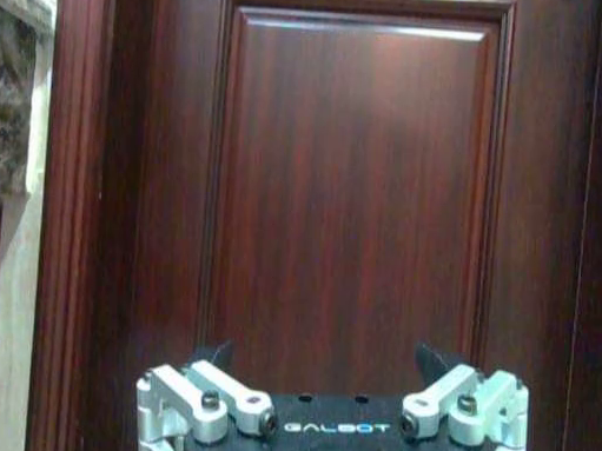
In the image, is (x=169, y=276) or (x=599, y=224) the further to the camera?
(x=169, y=276)

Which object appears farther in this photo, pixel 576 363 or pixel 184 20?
pixel 184 20

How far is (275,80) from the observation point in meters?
0.586

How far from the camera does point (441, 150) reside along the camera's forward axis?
1.812 ft

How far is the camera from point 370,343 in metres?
0.572

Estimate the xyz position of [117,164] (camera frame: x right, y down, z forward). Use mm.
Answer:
(-265, -66, 552)

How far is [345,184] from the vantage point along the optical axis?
0.573 m

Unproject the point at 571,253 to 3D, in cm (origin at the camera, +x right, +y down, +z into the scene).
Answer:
(37.8, 3.0, 52.2)

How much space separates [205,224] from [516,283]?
1.527ft

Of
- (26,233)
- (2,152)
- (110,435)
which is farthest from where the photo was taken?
(110,435)

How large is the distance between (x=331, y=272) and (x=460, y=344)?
203 mm

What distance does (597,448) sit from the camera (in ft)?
1.514

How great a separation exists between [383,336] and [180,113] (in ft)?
1.334

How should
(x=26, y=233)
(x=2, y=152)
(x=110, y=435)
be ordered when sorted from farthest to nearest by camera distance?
(x=110, y=435), (x=26, y=233), (x=2, y=152)

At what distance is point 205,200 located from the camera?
0.600 m

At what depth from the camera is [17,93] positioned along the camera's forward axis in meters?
0.490

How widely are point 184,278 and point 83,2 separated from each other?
31.9cm

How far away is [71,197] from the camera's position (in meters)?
0.507

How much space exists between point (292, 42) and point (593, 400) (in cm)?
54.7

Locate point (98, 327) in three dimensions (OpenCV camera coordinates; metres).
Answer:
(-0.290, 0.110, 0.548)

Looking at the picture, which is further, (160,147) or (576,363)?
(160,147)

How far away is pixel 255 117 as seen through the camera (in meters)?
0.590

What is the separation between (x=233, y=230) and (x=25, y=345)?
31.2cm
